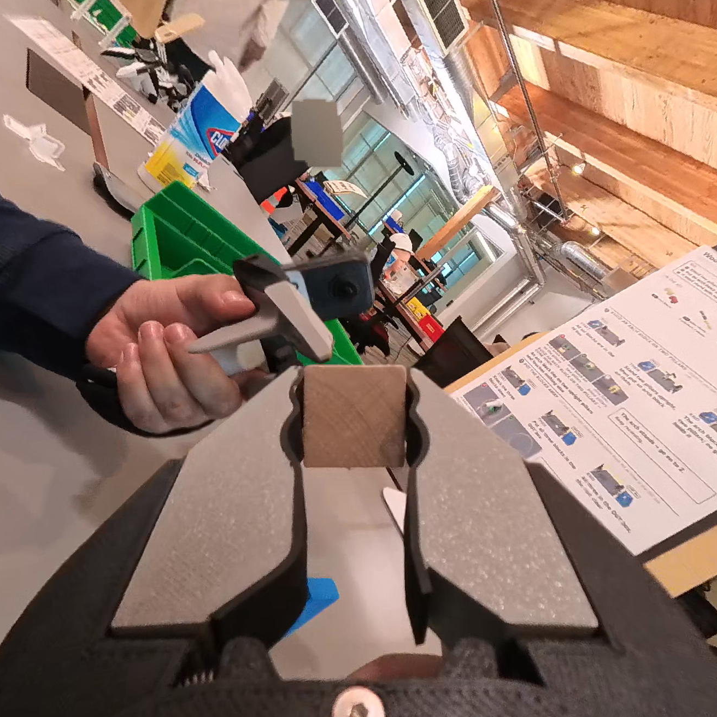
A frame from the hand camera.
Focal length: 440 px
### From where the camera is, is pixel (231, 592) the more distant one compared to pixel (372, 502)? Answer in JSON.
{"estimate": false}

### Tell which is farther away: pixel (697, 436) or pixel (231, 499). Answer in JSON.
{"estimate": "pixel (697, 436)"}

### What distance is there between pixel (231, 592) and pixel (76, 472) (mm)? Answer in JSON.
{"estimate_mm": 272}

